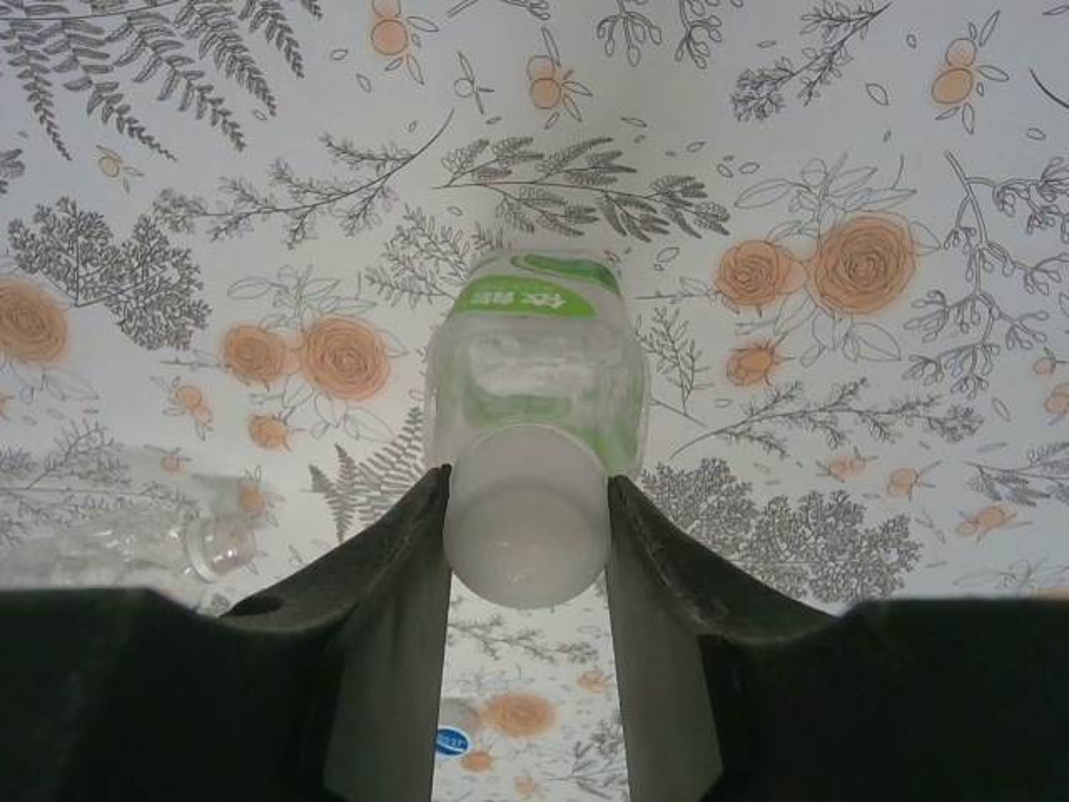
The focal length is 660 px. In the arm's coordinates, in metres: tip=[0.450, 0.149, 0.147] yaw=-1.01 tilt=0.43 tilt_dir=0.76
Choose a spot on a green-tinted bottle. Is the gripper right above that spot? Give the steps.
Green-tinted bottle: pixel (535, 376)
Where the gripper would land: (530, 482)
Offset right in the picture ≈ -0.001 m
Offset up in the picture ≈ 0.017 m
Picture right, in the arm's axes = (cos(yaw), sin(yaw)) = (cos(-1.01), sin(-1.01)) = (0.532, -0.847)
Picture up, in the arm's axes = (-sin(yaw), cos(yaw)) = (0.847, 0.532)
Move = offset right * picture right + offset up * picture up = -0.001 * (0.532, -0.847) + 0.017 * (0.847, 0.532) = (0.014, 0.010) m
Target = tip + move = (0.450, 0.149) + (0.014, 0.010) = (0.464, 0.159) m
Length of the move = sqrt(0.014^2 + 0.010^2) = 0.017 m
Lined up (within 0.02 m)? 0.017 < 0.02, so yes
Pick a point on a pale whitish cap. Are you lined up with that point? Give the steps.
Pale whitish cap: pixel (526, 542)
Where the gripper would land: (530, 482)
Offset right in the picture ≈ 0.003 m
Offset up in the picture ≈ 0.004 m
Picture right, in the arm's axes = (cos(yaw), sin(yaw)) = (cos(-1.01), sin(-1.01)) = (0.532, -0.847)
Picture up, in the arm's axes = (-sin(yaw), cos(yaw)) = (0.847, 0.532)
Move = offset right * picture right + offset up * picture up = 0.003 * (0.532, -0.847) + 0.004 * (0.847, 0.532) = (0.005, 0.000) m
Target = tip + move = (0.450, 0.149) + (0.005, 0.000) = (0.455, 0.149) m
Length of the move = sqrt(0.005^2 + 0.000^2) = 0.005 m
Lined up (within 0.02 m)? 0.005 < 0.02, so yes
